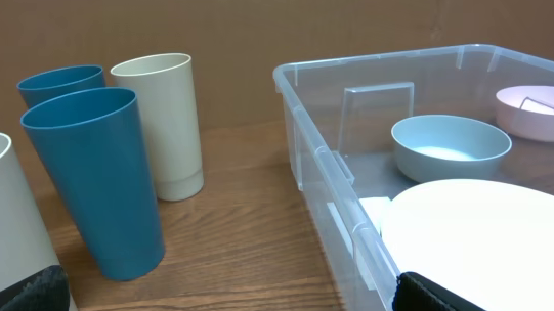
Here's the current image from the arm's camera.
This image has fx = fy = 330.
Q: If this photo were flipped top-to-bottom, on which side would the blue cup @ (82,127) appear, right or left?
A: left
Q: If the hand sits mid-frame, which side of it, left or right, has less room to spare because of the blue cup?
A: left
